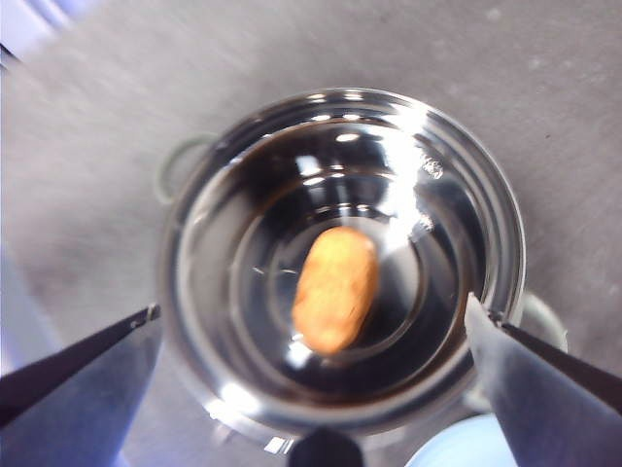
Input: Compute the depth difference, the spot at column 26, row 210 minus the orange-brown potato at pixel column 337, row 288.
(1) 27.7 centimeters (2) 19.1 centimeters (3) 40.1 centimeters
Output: 2
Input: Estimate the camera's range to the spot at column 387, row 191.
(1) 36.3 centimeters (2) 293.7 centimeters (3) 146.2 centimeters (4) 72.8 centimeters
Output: 1
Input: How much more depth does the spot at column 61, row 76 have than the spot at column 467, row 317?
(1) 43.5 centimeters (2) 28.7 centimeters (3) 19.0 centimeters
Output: 1
